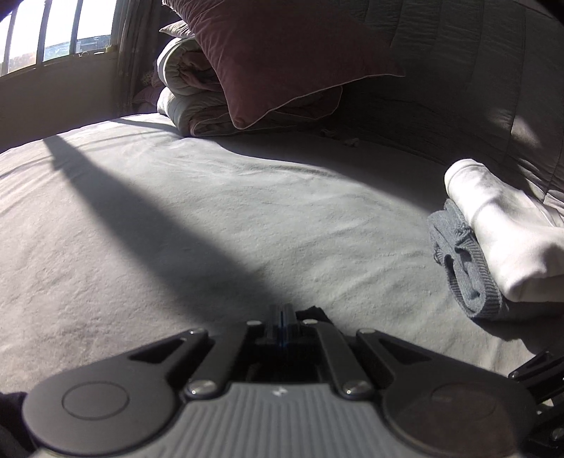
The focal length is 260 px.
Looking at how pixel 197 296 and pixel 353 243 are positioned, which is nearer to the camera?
pixel 197 296

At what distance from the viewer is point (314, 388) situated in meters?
0.062

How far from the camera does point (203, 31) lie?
409 mm

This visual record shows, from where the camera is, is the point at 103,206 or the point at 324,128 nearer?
the point at 103,206

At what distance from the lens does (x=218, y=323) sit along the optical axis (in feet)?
0.477

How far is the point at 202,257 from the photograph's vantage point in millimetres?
193

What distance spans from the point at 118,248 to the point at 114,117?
1.948 m

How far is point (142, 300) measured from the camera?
15.0 centimetres

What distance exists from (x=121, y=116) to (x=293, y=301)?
1.983 meters

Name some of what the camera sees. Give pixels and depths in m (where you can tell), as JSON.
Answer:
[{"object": "grey bed sheet", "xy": [246, 211], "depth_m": 0.258}, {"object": "rolled quilt", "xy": [197, 98], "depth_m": 0.538}, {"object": "window", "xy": [53, 31]}, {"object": "dark scrap", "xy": [312, 313]}, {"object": "padded headboard", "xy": [475, 70]}, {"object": "maroon pillow", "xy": [282, 59], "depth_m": 0.404}]

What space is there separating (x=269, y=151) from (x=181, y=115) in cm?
27.6

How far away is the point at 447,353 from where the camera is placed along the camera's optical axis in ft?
0.453

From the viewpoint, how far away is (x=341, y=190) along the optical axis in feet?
1.079

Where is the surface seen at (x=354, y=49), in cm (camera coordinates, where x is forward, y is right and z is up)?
(40.9, 15.2, 40.8)

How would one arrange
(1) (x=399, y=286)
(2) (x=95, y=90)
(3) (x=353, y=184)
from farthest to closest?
(2) (x=95, y=90) > (3) (x=353, y=184) > (1) (x=399, y=286)

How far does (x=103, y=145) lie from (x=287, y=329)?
61.1 centimetres

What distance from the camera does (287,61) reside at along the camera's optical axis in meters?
0.407

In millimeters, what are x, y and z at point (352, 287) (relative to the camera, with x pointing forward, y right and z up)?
(182, 52, -28)
